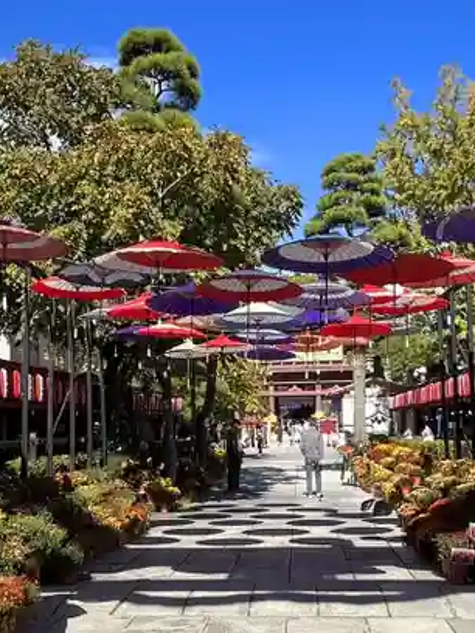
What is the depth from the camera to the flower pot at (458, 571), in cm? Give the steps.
Opposite edges: (447, 569), (471, 569)
Physical size parallel to the image plane ~ 22.8 cm
Apparent size = 471 - 447 = 24 px
Focal length ~ 980 px
Distance = focal length * physical size / apparent size = 980 * 22.8 / 24 = 931.0 cm
